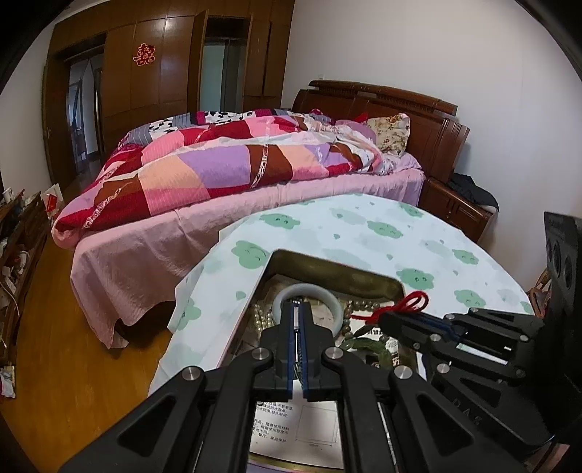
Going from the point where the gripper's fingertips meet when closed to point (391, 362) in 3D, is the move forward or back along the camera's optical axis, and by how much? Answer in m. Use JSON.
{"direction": "forward", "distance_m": 0.049}

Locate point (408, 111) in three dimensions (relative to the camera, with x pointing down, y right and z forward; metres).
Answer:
(-1.108, 0.915, 1.354)

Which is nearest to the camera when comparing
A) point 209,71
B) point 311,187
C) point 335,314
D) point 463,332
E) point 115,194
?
point 463,332

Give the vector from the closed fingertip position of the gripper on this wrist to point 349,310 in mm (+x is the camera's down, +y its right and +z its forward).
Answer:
(30, 61, 103)

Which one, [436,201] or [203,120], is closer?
[436,201]

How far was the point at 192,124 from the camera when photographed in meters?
1.422

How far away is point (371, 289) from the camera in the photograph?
246 millimetres

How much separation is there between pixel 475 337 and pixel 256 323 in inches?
7.46

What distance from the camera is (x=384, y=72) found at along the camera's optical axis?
1.494 meters

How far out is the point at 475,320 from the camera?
0.366 feet

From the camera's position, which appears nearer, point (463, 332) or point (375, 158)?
point (463, 332)

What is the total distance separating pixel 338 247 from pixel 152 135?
1.458 metres

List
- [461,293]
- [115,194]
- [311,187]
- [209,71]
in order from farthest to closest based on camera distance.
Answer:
1. [209,71]
2. [311,187]
3. [115,194]
4. [461,293]

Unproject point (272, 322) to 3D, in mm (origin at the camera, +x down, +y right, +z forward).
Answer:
(70, -20, 207)

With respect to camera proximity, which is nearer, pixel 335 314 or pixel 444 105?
pixel 335 314

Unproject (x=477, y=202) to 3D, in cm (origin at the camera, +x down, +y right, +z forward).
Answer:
(-31.7, 119.8, 106.8)

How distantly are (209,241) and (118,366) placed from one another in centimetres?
66.7

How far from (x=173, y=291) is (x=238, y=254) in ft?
1.846

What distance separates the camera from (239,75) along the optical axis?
7.570 feet

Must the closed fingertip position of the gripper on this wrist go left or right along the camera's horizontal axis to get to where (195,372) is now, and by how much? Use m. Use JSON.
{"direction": "left", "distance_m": 0.034}

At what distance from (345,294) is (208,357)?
16.7 centimetres

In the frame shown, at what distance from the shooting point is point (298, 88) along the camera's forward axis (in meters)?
2.564

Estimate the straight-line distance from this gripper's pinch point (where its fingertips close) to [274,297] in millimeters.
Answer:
111

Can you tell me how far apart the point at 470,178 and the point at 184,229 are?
1.865 m

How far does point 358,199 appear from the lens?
458 millimetres

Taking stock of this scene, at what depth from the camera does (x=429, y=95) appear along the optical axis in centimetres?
125.9

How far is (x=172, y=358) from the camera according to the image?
0.582 ft
